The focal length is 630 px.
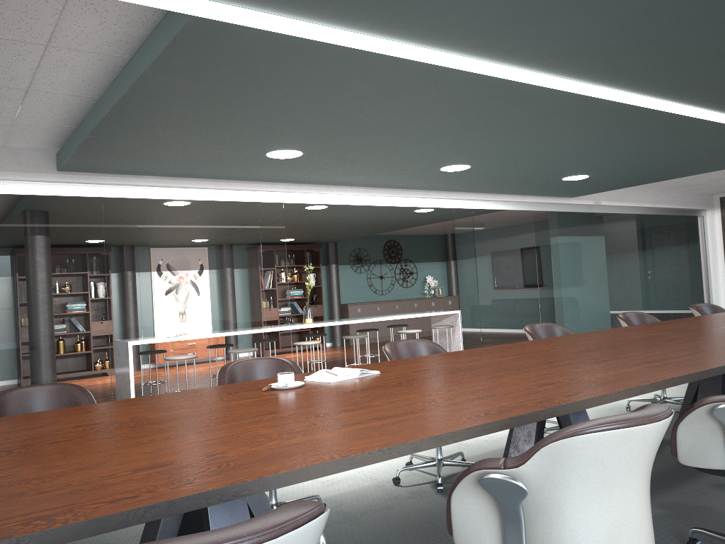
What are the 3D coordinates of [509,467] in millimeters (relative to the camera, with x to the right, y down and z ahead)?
(338, 450, 1443)

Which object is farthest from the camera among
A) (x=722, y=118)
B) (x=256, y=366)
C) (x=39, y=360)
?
(x=39, y=360)

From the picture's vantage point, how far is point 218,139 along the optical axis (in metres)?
3.78

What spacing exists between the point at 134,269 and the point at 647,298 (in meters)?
6.86

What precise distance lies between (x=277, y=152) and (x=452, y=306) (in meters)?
10.2

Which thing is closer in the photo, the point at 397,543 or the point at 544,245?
the point at 397,543

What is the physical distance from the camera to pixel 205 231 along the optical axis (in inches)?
200

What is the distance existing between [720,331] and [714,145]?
80.1 inches

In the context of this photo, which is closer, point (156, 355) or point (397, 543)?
point (397, 543)

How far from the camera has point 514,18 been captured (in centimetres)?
230

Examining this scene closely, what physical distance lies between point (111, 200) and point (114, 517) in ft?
13.1

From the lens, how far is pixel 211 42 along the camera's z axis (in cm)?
235

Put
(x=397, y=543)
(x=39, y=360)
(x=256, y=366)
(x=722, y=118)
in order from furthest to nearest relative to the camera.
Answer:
(x=39, y=360), (x=722, y=118), (x=256, y=366), (x=397, y=543)

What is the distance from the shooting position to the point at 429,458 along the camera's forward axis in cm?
355

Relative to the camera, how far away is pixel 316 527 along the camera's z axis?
933 millimetres

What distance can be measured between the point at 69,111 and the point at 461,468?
3052 millimetres

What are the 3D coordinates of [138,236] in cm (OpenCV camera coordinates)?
(-171, -27, 479)

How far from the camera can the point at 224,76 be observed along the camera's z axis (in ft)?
8.95

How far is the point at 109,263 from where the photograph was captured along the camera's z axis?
183 inches

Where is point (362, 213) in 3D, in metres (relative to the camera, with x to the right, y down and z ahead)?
(0.00, -0.73, 7.90)

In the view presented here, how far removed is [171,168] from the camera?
179 inches

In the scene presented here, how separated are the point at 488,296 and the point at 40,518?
240 inches

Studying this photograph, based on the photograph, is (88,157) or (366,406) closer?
(366,406)
